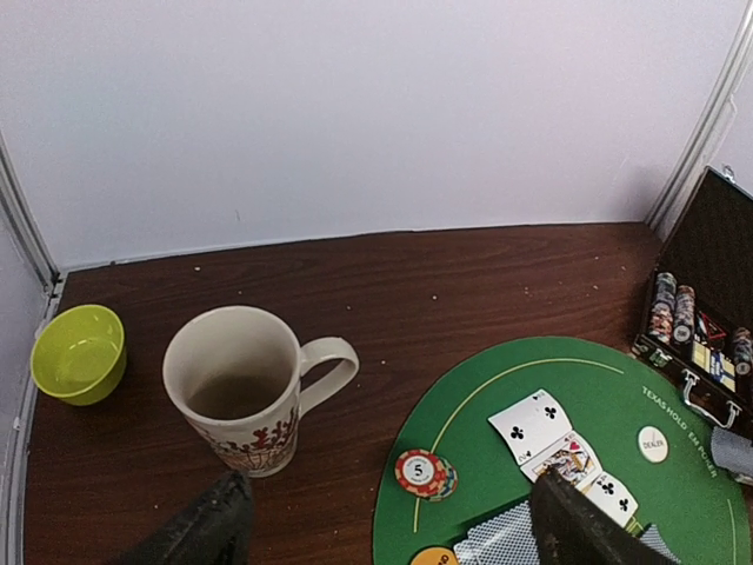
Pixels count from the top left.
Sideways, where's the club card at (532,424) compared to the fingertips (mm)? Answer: right: 146
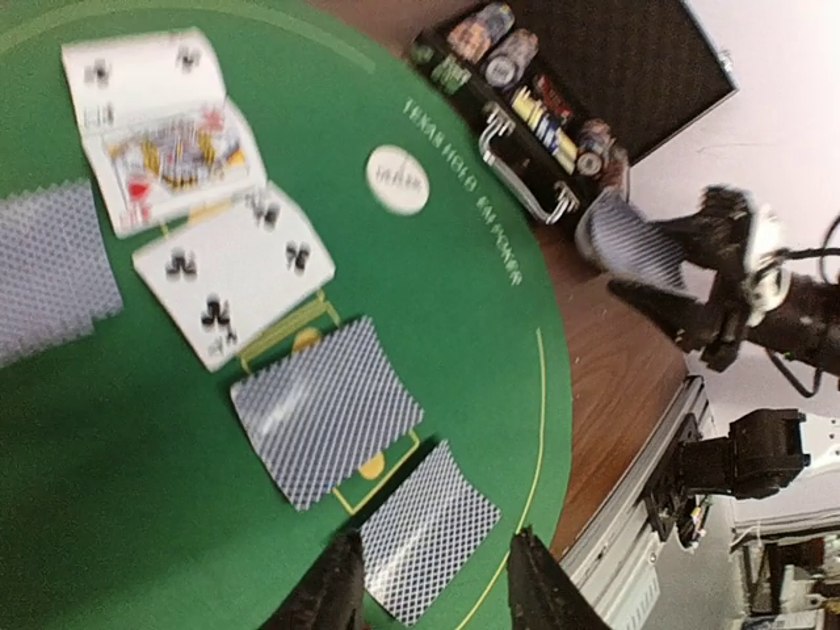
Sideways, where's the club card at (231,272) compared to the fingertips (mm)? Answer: left: 93
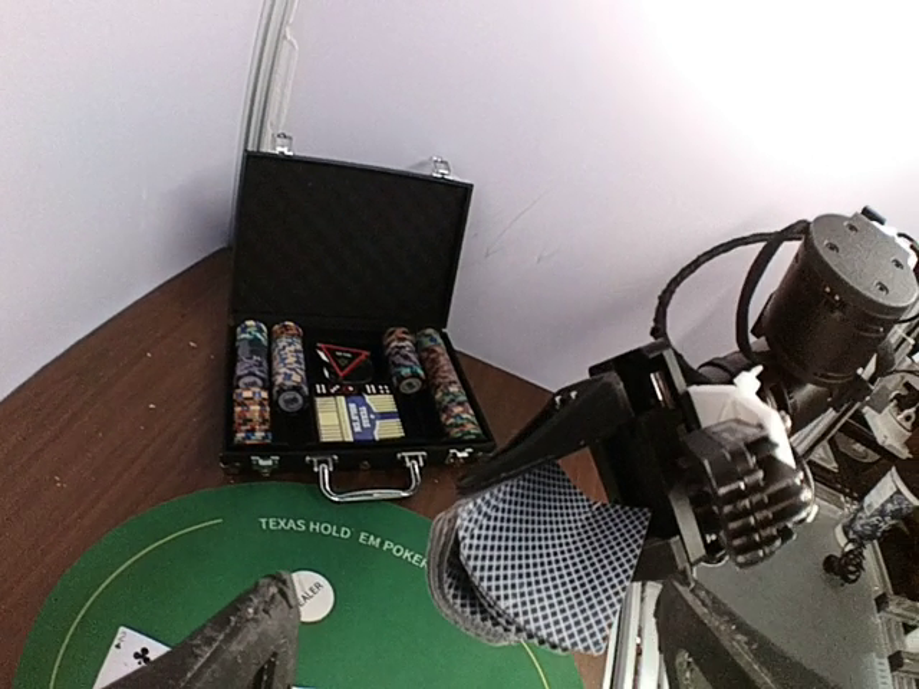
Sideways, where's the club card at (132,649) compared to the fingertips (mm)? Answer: left: 264
